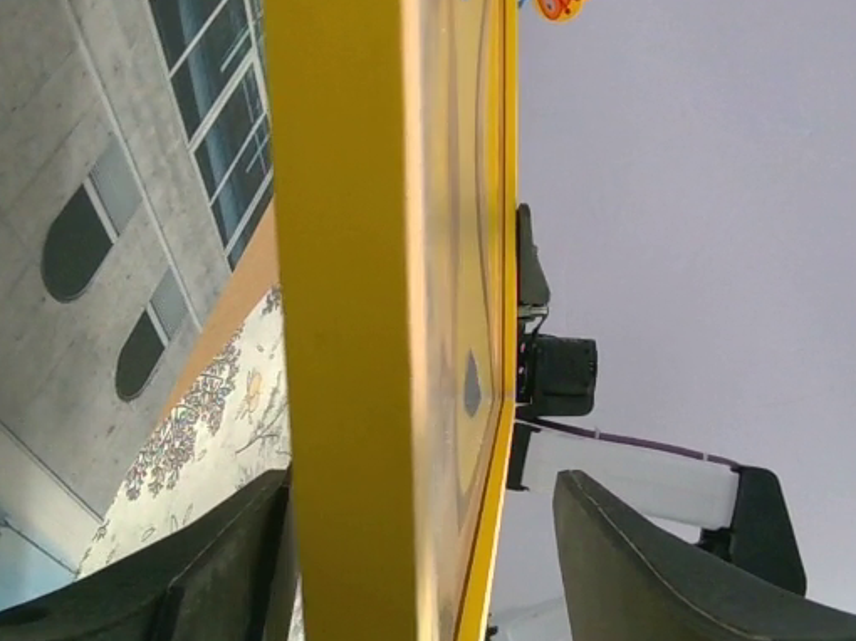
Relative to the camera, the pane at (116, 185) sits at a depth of 5 in.
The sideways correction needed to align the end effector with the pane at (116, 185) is 2 in to the left.
